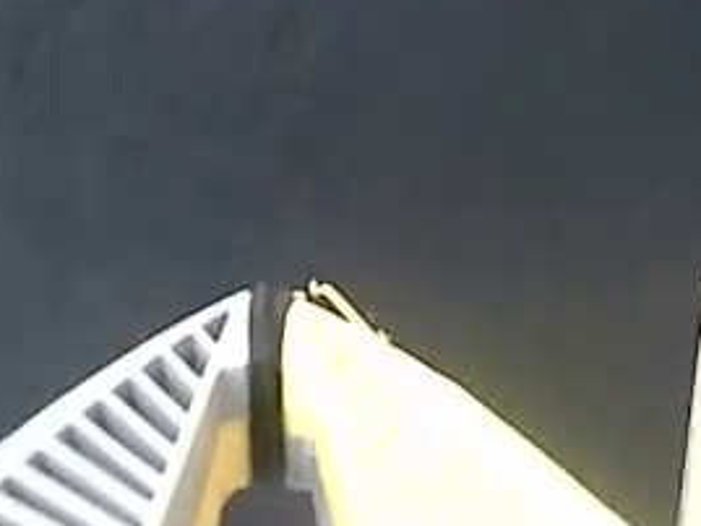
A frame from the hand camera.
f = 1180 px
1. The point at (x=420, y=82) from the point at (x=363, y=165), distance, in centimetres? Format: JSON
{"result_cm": 3.6}
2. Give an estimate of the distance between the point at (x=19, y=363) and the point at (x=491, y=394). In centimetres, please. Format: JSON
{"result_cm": 13.4}
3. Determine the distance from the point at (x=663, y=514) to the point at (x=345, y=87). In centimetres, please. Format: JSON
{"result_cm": 15.7}
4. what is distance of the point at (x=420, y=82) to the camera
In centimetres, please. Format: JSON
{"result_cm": 37.9}
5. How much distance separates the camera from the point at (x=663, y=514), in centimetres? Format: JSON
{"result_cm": 33.2}
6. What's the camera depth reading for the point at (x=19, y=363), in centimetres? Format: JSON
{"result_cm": 34.2}
